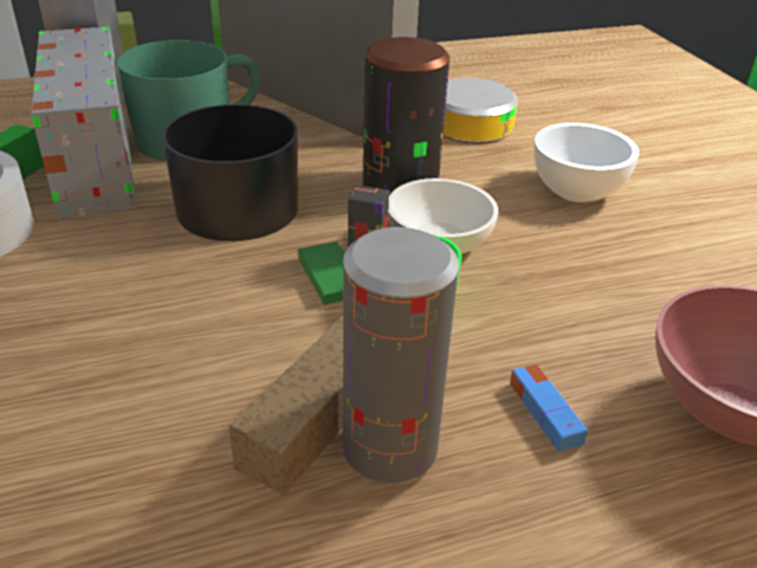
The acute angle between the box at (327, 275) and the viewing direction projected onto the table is 24°.
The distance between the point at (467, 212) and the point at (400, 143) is 7.6 cm.
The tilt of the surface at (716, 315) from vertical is 26°.
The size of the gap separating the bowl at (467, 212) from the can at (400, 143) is 1.1 cm.
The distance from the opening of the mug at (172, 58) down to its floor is 7.2 cm.
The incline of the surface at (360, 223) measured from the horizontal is 90°.
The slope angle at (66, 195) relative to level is 90°.
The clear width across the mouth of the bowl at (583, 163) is 7.5 cm.
